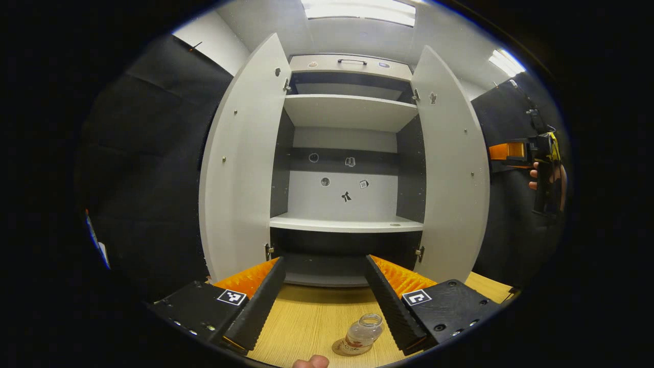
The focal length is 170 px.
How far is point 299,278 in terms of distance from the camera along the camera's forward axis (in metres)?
0.407

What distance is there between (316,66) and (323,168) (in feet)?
1.571

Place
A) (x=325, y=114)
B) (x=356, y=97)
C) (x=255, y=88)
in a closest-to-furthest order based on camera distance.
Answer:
(x=255, y=88), (x=356, y=97), (x=325, y=114)

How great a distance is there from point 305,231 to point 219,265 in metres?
0.479

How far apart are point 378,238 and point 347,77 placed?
751 mm

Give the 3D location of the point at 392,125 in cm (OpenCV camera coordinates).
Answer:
(27.2, -28.6, 59.8)

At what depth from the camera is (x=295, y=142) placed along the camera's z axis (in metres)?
0.671

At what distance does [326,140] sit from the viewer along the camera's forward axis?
669 mm

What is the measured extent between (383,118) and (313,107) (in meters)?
0.271

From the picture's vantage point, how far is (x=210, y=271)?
0.158 m

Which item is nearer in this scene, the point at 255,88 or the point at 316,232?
the point at 255,88

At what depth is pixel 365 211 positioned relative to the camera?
0.672 meters

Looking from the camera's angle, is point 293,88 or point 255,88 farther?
point 293,88

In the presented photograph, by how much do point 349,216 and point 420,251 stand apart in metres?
0.344

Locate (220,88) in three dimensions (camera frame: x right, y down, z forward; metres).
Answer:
(-0.707, -0.740, 0.728)

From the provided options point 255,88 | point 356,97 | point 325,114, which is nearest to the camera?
point 255,88

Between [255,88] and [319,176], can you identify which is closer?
[255,88]

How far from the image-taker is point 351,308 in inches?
15.15

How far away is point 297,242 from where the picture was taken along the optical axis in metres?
0.643

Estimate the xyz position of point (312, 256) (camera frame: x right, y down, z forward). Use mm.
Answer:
(-55, 316, 593)

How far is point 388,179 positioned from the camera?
668 millimetres

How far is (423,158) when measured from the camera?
1.461ft

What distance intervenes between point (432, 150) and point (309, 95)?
16.52 inches
